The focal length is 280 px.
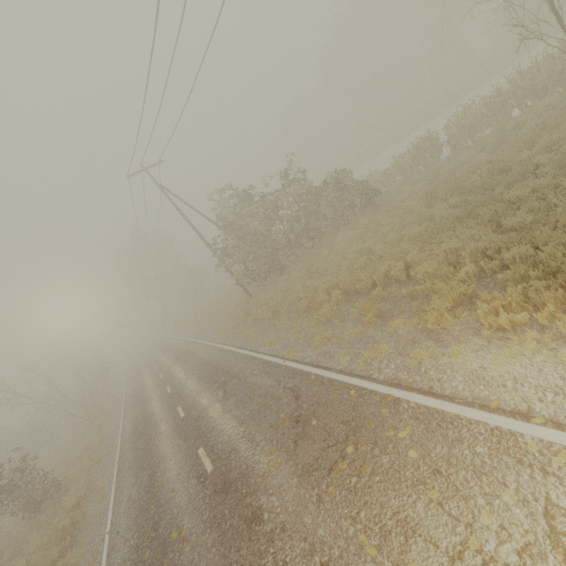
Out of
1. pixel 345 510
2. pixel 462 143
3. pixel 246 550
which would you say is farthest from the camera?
pixel 462 143

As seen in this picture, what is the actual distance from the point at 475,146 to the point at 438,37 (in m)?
21.6

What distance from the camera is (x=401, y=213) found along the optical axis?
42.3ft

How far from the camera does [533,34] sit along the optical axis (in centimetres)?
816

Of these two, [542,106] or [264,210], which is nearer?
[542,106]

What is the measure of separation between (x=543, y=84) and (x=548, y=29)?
61.2 ft

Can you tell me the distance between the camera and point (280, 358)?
33.4 ft

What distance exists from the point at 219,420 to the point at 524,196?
440 inches

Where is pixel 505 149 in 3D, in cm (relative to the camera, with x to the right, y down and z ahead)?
(860, -518, 1095)

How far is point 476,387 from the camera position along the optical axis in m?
4.68

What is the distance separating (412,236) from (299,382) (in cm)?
680

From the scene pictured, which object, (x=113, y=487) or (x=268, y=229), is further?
(x=268, y=229)

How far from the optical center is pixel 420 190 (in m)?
12.9

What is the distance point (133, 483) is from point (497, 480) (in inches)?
463

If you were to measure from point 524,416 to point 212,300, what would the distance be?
3242 cm

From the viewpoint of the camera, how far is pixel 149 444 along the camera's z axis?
1212cm

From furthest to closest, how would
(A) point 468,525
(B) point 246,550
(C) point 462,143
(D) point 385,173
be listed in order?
(D) point 385,173 > (C) point 462,143 > (B) point 246,550 > (A) point 468,525

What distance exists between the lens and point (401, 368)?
240 inches

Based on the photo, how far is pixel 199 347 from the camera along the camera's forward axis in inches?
806

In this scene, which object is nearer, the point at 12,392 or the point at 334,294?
the point at 334,294

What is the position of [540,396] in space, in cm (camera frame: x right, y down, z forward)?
(362, 159, 397)

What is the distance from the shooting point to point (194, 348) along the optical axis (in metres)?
21.4
